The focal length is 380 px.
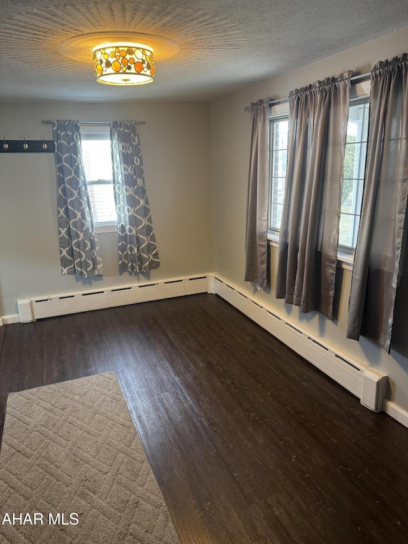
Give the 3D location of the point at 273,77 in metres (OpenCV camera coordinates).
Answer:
(0.61, -1.70, 3.32)

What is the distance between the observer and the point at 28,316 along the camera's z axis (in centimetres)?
430

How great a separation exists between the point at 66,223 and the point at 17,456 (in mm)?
2585

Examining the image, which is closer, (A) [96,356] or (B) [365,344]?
(B) [365,344]

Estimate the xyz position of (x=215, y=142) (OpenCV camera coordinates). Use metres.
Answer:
(0.14, -1.58, 4.62)

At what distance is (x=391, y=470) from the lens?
212 centimetres

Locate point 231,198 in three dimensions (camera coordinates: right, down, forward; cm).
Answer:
(32, -86, 442)

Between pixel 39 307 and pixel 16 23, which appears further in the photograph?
pixel 39 307

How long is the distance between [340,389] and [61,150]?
358 cm

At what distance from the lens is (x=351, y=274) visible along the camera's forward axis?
2.74m

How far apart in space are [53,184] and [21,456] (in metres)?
2.89

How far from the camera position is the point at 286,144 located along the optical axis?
3.53m

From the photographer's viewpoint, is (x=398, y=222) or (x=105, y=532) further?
(x=398, y=222)

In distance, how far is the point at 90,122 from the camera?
13.7ft

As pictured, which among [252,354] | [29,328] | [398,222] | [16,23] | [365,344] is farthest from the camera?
[29,328]

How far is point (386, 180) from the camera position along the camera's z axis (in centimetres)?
227

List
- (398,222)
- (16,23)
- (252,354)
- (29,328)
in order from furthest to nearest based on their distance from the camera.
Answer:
(29,328), (252,354), (398,222), (16,23)

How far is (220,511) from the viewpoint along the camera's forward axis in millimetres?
1910

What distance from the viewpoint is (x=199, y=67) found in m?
2.79

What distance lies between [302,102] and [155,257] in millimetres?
2526

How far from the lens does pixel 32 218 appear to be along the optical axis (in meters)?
4.20

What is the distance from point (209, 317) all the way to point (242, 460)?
212cm

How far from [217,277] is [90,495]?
127 inches
